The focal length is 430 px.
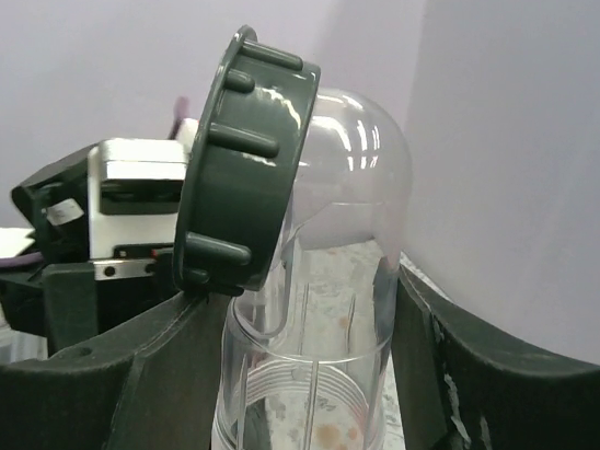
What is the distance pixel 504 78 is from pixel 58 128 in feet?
2.351

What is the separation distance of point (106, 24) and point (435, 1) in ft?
1.864

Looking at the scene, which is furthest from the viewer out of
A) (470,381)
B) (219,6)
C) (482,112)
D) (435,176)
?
(435,176)

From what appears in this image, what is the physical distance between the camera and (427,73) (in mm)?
839

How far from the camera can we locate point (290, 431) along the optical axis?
124 millimetres

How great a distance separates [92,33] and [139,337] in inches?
26.44

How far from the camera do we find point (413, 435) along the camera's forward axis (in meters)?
0.107

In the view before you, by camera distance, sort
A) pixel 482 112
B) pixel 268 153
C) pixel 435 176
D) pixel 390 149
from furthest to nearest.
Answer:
pixel 435 176 → pixel 482 112 → pixel 390 149 → pixel 268 153

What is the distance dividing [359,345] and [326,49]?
75.4cm

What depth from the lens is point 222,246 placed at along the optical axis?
96mm

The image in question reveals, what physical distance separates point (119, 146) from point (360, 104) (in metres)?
0.139

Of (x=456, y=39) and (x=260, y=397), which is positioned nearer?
(x=260, y=397)

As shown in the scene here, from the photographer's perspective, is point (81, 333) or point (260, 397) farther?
point (81, 333)

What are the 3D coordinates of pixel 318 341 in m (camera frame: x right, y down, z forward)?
(0.005, 0.032, 0.120)

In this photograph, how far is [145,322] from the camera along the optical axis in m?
0.094

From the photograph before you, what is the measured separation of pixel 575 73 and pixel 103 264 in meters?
0.652

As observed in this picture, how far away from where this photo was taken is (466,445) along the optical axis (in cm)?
7.0

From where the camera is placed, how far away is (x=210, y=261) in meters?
0.097

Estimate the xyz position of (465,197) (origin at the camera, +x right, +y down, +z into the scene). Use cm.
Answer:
(32.2, -5.3, 82.3)

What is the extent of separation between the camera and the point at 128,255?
0.780 feet

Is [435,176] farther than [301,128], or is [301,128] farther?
[435,176]

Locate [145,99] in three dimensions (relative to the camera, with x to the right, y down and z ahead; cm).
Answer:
(-25.2, -20.5, 70.1)

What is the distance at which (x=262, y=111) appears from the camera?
0.095 m
